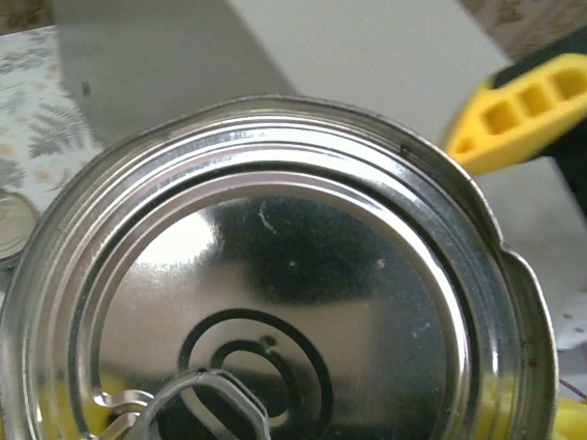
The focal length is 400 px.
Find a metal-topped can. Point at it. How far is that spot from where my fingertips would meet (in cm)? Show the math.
Where the fingertips would meet: at (276, 396), depth ≈ 9.4 cm
Metal-topped can: at (293, 245), depth ≈ 6.9 cm
Ahead = object depth − fingertip depth = 6.9 − 9.4 = -2.5 cm
Right of the fingertips ≈ 0.2 cm
Down from the fingertips ≈ -3.5 cm
Distance = √(ahead² + right² + down²) = √((-2.5)² + 0.2² + (-3.5)²) = 4.3 cm
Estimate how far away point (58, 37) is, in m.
0.497
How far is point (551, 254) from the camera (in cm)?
24.4
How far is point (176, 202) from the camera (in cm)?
6.6
